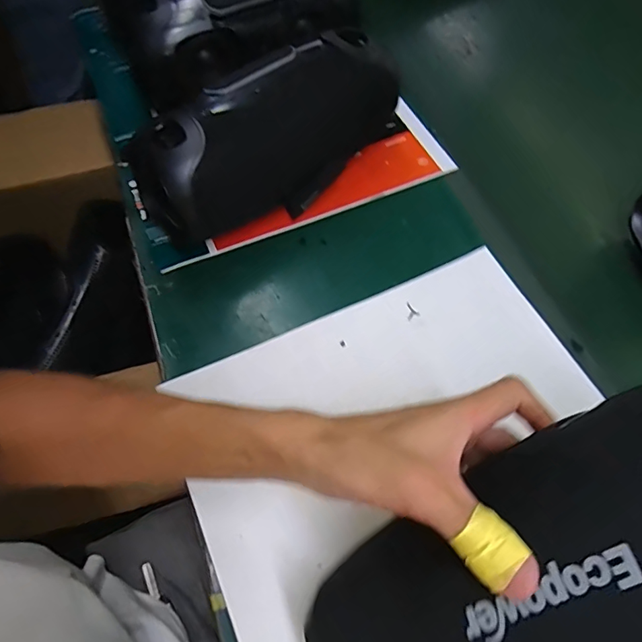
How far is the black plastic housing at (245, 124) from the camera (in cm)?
50.5
